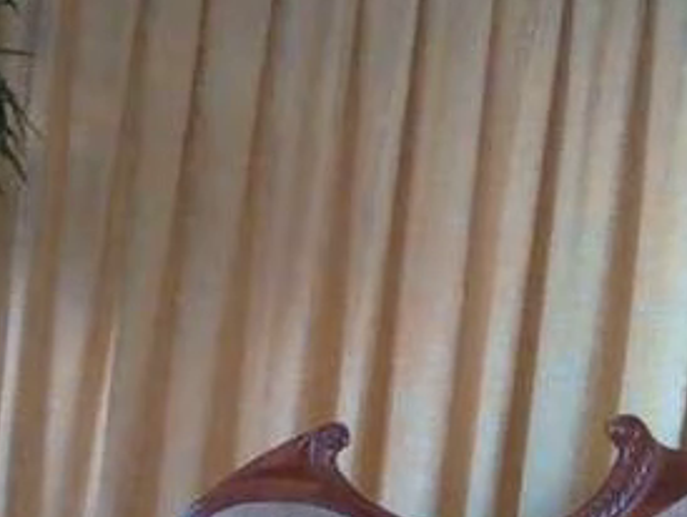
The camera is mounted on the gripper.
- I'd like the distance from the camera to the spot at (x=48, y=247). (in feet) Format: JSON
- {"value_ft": 8.2}
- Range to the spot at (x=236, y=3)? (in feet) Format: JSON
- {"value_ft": 8.4}
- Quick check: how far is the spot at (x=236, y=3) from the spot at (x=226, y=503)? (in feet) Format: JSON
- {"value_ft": 4.3}
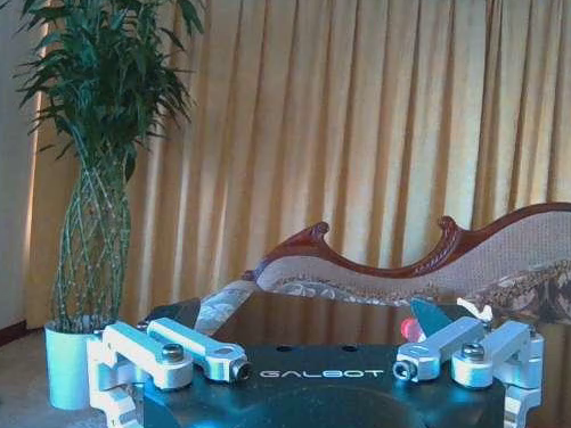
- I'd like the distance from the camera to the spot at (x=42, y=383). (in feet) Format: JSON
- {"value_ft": 7.1}
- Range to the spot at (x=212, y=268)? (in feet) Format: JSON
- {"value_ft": 8.9}
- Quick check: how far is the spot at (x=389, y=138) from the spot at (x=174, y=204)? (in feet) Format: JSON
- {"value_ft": 4.3}
